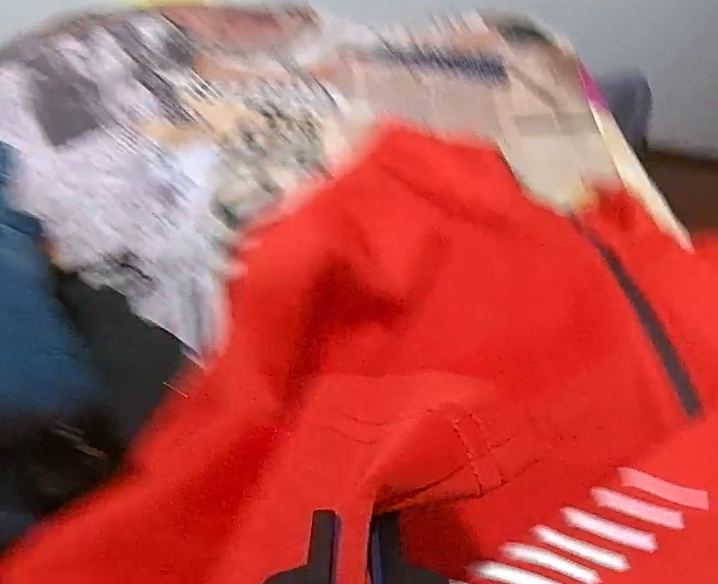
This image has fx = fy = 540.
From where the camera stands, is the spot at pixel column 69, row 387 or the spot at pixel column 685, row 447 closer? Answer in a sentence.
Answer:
Comparing the spot at pixel column 69, row 387 with the spot at pixel column 685, row 447, the nearer to the camera is the spot at pixel column 69, row 387.
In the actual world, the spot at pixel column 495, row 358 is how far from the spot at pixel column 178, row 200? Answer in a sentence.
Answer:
A straight line from the spot at pixel column 495, row 358 to the spot at pixel column 178, row 200 would be 247 millimeters long.
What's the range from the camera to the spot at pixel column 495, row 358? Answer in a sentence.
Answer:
The z-distance from the camera to the spot at pixel column 495, row 358 is 230 millimeters.
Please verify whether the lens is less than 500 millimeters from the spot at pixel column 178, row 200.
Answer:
Yes.
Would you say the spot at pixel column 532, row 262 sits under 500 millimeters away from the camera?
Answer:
Yes.
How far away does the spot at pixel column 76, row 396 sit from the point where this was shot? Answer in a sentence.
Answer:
The spot at pixel column 76, row 396 sits 144 millimeters from the camera.
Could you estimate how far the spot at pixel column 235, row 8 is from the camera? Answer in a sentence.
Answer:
The spot at pixel column 235, row 8 appears at a camera distance of 605 millimeters.
